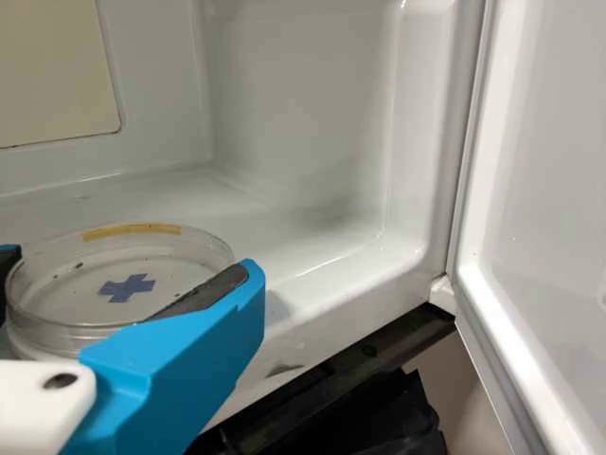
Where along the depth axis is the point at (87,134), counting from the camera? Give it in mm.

about 350 mm

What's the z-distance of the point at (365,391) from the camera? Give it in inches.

about 9.1 in

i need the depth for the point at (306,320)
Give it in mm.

about 204 mm

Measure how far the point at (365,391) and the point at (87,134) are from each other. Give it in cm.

about 29.1 cm

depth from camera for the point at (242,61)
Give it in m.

about 0.347 m

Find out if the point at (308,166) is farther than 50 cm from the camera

nope

